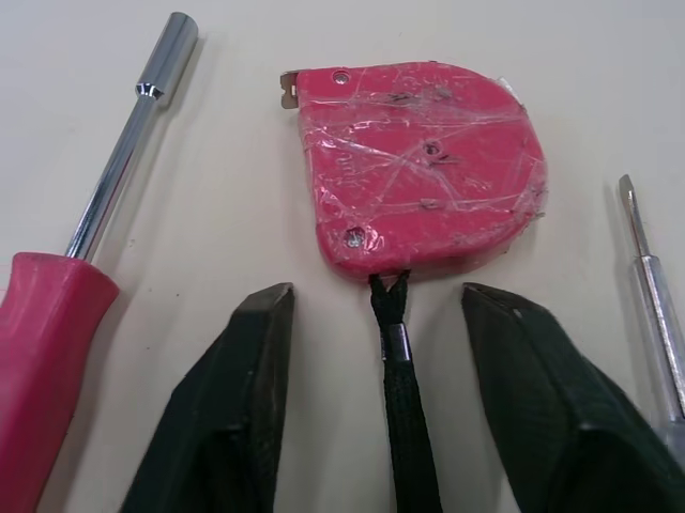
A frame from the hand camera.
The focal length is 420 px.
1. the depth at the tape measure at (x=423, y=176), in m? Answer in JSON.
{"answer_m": 0.10}
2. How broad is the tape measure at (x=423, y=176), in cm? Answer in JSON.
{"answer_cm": 6}
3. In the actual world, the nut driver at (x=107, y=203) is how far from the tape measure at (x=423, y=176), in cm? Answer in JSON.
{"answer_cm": 8}
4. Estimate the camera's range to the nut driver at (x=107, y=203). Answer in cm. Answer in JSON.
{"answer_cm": 11}
